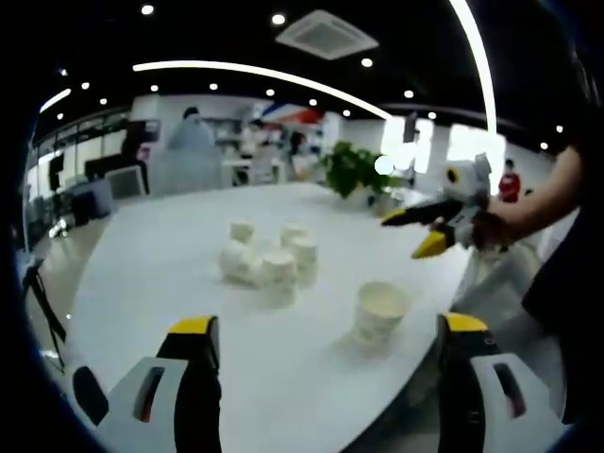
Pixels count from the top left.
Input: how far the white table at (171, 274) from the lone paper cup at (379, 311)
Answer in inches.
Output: It's about 16 inches.
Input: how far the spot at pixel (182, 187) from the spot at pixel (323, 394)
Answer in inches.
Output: It's about 46 inches.
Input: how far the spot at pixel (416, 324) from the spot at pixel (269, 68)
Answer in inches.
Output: It's about 184 inches.
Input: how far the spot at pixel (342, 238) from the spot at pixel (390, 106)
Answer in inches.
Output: It's about 209 inches.
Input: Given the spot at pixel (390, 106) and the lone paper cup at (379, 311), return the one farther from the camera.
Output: It's the spot at pixel (390, 106).
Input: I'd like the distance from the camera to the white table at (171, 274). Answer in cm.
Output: Roughly 33 centimeters.
